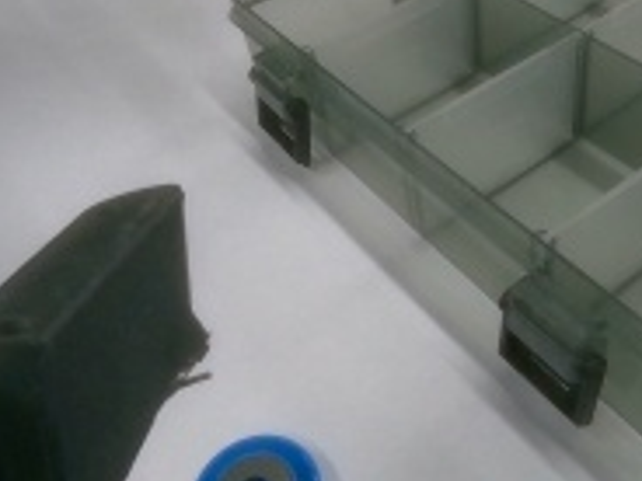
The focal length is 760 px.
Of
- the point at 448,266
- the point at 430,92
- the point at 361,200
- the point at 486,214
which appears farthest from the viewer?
the point at 430,92

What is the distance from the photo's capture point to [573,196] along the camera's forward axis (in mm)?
217

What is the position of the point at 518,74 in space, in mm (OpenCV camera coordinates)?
(53, -44, 197)

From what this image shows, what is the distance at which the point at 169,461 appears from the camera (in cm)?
18.9

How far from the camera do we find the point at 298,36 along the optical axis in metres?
0.27

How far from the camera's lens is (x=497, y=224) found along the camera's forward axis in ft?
0.54

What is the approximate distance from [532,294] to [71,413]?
11.2 cm

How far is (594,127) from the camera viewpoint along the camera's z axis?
0.22m

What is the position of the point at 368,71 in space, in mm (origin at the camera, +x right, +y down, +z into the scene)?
(15, -53, 234)

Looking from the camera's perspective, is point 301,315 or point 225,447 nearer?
point 225,447

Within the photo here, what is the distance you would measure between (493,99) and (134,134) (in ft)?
0.44

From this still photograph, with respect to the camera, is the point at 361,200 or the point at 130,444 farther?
the point at 361,200

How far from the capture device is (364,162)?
218mm

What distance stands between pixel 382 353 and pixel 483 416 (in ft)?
0.10

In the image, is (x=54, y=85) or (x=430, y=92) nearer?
(x=430, y=92)

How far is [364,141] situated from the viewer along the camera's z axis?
0.20 m

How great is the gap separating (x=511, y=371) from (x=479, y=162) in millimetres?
59

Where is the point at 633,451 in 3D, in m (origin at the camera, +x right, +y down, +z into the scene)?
(0.070, 0.047, 0.168)

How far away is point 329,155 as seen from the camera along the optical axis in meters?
0.25

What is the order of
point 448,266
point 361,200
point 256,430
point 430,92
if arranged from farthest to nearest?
point 430,92
point 361,200
point 448,266
point 256,430

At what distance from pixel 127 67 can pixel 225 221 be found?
0.329ft

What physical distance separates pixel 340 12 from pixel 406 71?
0.04m

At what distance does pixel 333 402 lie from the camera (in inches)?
7.50
